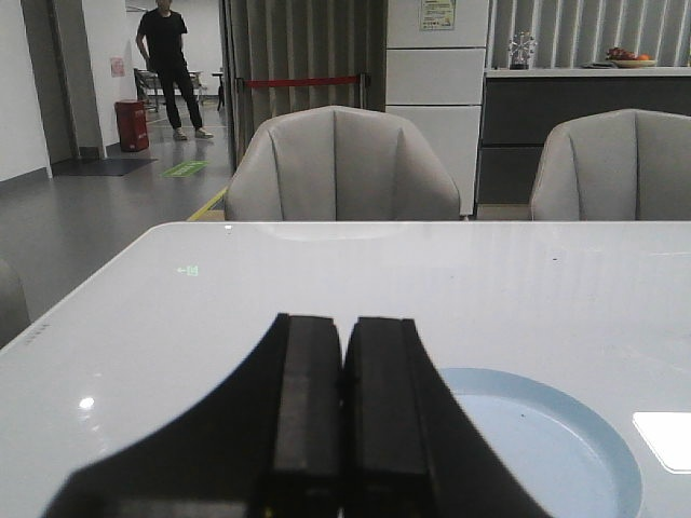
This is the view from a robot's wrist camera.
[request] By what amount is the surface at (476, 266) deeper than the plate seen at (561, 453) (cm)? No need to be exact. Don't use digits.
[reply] thirty-four centimetres
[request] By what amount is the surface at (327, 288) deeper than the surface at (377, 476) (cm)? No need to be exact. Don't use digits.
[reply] fifty-eight centimetres
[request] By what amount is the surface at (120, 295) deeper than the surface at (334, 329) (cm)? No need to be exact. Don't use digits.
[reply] fifty-two centimetres
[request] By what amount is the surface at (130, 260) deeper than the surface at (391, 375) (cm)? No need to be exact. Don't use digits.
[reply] sixty-five centimetres
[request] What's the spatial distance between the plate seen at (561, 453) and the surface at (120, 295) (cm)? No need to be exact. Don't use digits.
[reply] fifty centimetres
